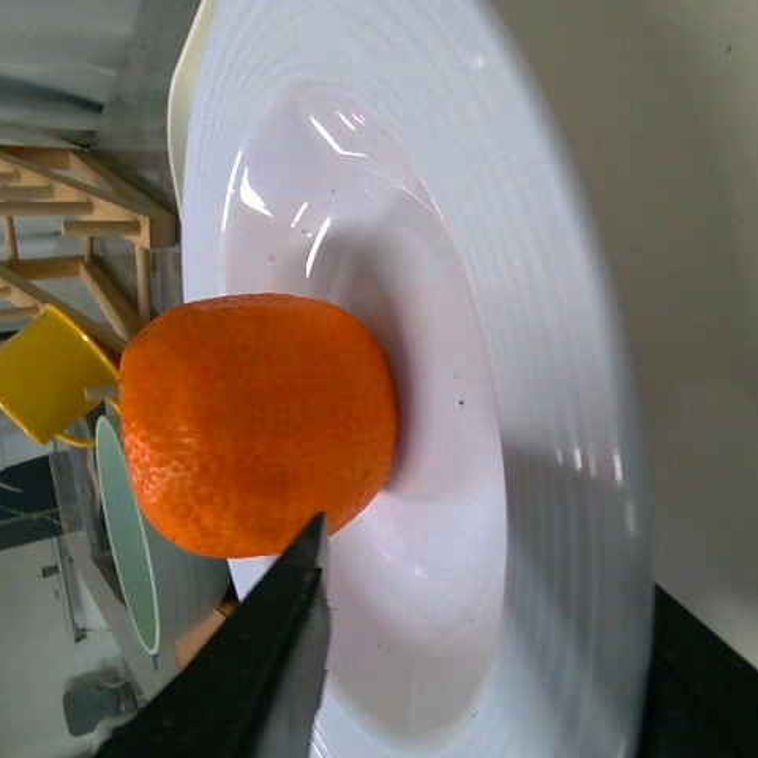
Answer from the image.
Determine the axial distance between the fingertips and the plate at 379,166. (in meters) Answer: 0.084
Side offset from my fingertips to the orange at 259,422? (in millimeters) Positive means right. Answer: -34
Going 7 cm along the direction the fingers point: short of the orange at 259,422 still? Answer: no
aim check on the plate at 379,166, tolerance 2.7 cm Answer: no
